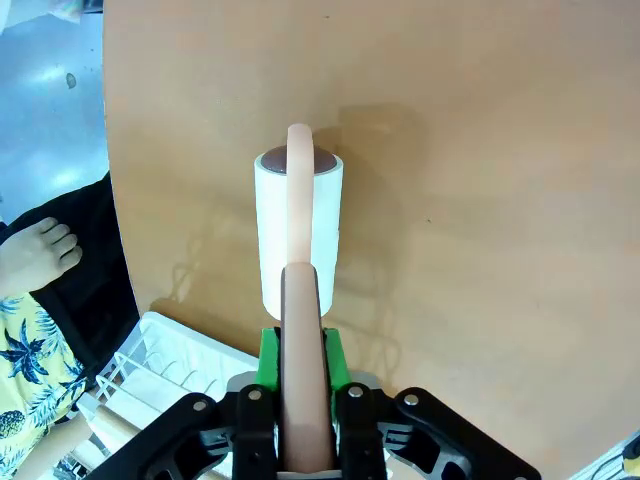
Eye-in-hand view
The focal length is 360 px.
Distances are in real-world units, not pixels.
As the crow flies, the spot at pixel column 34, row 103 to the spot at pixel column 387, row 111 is 176.6 centimeters.
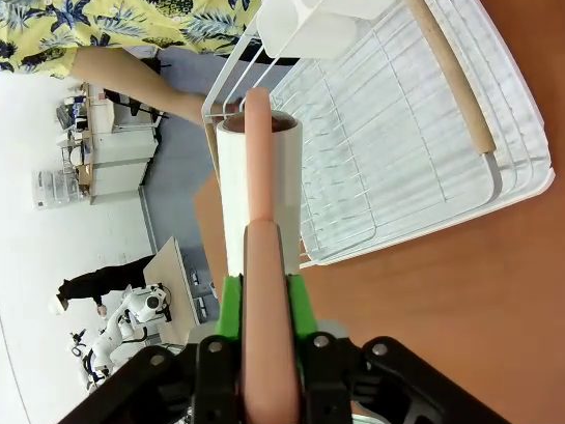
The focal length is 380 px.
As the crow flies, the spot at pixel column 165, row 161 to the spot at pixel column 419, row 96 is 426.2 centimeters.
